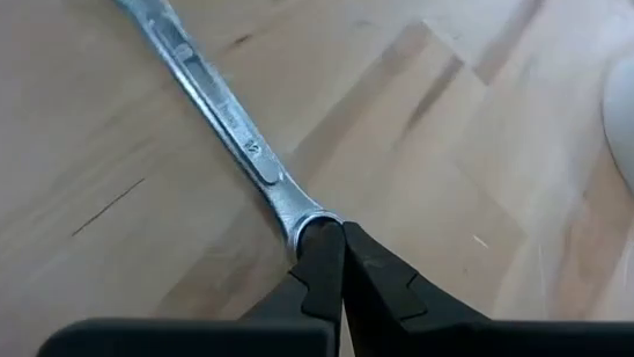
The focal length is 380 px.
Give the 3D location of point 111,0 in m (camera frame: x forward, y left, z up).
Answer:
(0.107, 0.060, 0.052)

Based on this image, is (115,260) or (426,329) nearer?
(426,329)

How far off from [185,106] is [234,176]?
0.03m

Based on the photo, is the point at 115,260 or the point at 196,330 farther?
the point at 115,260

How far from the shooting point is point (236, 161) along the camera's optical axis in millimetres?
112

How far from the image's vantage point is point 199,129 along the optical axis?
109 mm

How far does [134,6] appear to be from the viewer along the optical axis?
4.24 inches

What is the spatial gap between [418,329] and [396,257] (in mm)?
30

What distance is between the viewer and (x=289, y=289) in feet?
0.22

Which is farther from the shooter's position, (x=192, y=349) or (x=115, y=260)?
(x=115, y=260)

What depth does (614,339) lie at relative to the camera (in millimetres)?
36

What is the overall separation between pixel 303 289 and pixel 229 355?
3.3 cm

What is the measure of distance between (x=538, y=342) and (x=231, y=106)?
99mm

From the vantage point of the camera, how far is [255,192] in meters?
0.11

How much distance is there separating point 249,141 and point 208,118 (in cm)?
1.4

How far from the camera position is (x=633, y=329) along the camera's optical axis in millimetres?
36

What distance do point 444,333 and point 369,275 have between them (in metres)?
0.03

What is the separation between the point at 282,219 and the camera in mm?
111

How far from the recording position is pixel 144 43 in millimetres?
108

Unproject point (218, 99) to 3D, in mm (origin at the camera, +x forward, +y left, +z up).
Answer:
(113, 30, 24)

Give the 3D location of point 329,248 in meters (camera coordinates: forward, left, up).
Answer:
(0.088, -0.003, -0.016)
